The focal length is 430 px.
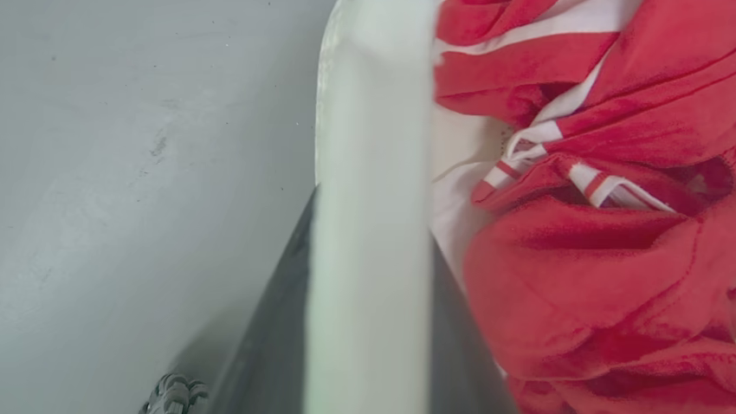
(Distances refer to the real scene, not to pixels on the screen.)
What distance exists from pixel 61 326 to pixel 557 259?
0.408 metres

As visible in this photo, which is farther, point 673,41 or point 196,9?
point 196,9

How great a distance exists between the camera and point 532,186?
0.227m

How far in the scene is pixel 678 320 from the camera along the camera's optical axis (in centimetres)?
18.4

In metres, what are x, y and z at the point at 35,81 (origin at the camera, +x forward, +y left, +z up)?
(0.345, 0.282, 0.105)

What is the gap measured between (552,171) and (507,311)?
75 millimetres

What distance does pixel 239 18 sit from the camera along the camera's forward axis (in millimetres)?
356

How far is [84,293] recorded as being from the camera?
37.7cm

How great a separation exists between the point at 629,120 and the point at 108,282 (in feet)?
1.346

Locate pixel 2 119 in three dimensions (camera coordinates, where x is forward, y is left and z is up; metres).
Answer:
(0.347, 0.310, 0.073)

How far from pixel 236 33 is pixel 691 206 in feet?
1.140

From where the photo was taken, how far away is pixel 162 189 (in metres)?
0.371

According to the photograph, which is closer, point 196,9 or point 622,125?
point 622,125

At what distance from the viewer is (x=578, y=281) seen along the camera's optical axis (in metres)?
0.186

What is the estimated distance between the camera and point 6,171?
1.162 ft

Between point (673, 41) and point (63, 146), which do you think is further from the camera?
point (63, 146)

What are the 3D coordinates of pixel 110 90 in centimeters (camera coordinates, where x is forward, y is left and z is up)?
(35.2, 22.0, 9.9)

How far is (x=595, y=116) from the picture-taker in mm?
198

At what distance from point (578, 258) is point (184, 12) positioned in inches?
14.03

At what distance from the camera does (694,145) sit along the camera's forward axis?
19.7 centimetres

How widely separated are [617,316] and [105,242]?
385mm
